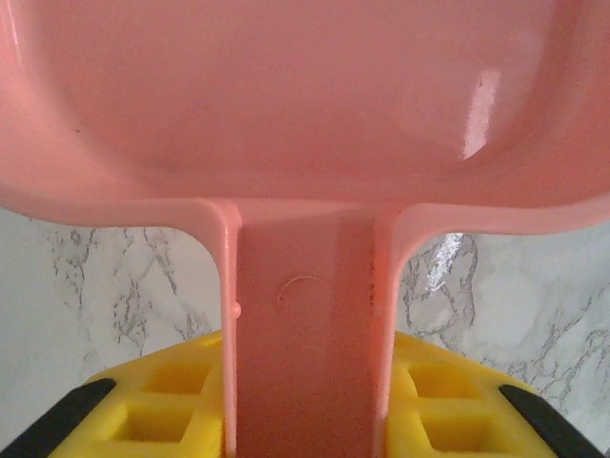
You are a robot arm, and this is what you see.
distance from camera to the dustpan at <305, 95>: 82 mm
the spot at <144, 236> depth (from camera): 136 mm
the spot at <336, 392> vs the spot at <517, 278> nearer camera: the spot at <336, 392>
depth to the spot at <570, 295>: 136 mm
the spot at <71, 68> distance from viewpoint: 81 mm
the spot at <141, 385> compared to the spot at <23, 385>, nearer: the spot at <141, 385>
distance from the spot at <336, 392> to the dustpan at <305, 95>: 60 mm
